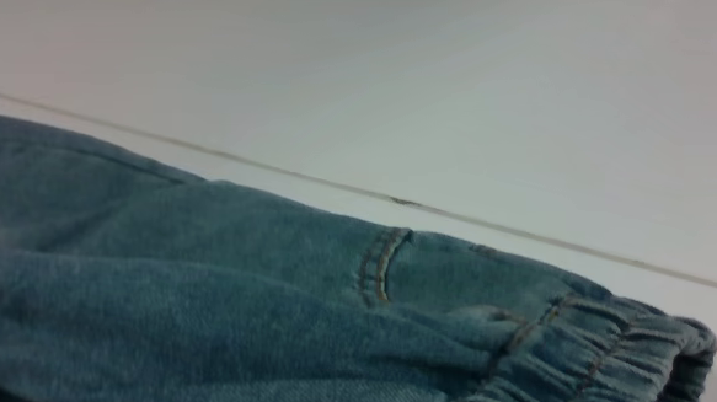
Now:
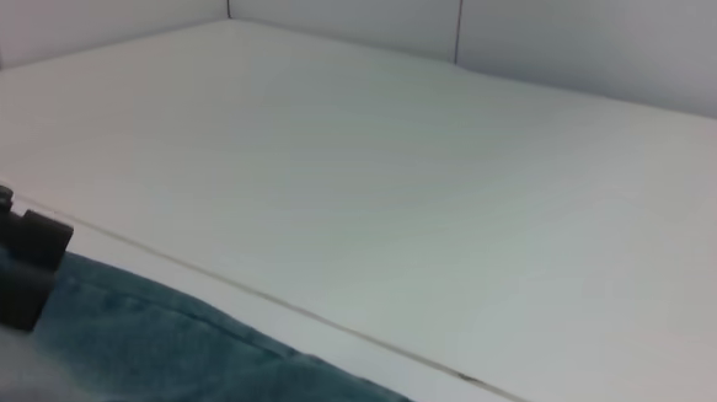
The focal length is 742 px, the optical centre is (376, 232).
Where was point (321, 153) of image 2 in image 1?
[230, 9]
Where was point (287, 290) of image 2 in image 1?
[197, 133]
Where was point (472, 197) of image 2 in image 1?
[398, 42]
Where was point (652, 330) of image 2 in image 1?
[592, 145]
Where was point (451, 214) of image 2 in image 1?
[376, 58]
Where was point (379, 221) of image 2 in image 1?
[297, 67]
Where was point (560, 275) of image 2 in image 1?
[494, 105]
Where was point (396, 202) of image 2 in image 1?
[315, 49]
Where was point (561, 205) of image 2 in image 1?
[492, 45]
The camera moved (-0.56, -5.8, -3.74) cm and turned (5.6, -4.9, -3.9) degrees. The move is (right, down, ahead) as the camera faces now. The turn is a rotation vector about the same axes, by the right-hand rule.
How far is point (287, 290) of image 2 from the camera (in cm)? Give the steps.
Same point in image 1: (197, 133)
Lens distortion: small
Without the rotation = (197, 133) rotated by (-5.6, 4.9, 3.9) degrees = (269, 198)
Shift in y = 198 - 290 = -92 px
Pixels from centre = 198 - 232 = -34 px
Depth = (focal length * move down - pixels from centre * move ahead) / shift = (742 * (-5.8) - (-34) * (-3.74)) / (-92) = (-4303.6 - 127.16) / (-92) = -4430.76 / (-92) = 48.2 cm
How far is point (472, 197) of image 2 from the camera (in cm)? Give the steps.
Same point in image 1: (398, 42)
Lens distortion: small
Without the rotation = (398, 42) rotated by (-5.6, 4.9, 3.9) degrees = (471, 121)
Shift in y = 121 - 197 = -76 px
Pixels from centre = 121 - 232 = -111 px
Depth = (focal length * move down - pixels from centre * move ahead) / shift = (742 * (-5.8) - (-111) * (-3.74)) / (-76) = (-4303.6 - 415.14) / (-76) = -4718.74 / (-76) = 62.1 cm
